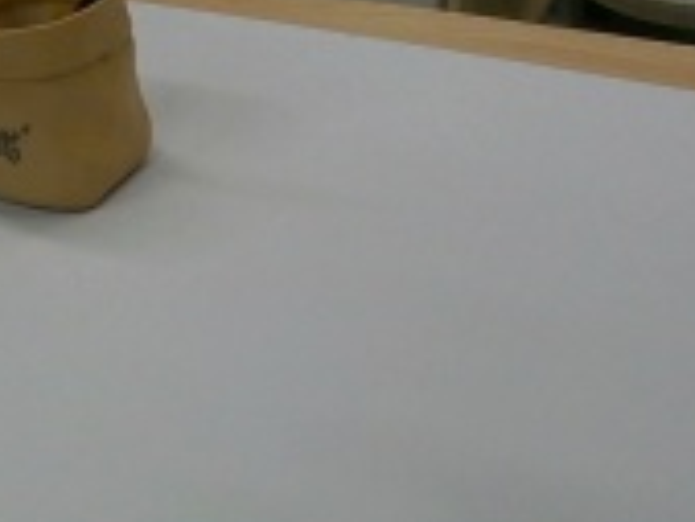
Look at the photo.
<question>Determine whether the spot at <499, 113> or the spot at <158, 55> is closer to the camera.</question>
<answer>the spot at <499, 113></answer>
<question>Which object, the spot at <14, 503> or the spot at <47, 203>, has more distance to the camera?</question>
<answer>the spot at <47, 203></answer>
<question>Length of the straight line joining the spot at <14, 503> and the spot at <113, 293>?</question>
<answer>about 9.5 cm</answer>
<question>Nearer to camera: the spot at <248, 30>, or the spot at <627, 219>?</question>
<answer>the spot at <627, 219></answer>
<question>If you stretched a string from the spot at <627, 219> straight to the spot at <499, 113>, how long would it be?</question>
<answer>about 9.3 cm</answer>
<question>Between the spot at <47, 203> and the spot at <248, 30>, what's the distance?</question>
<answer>about 19.5 cm</answer>
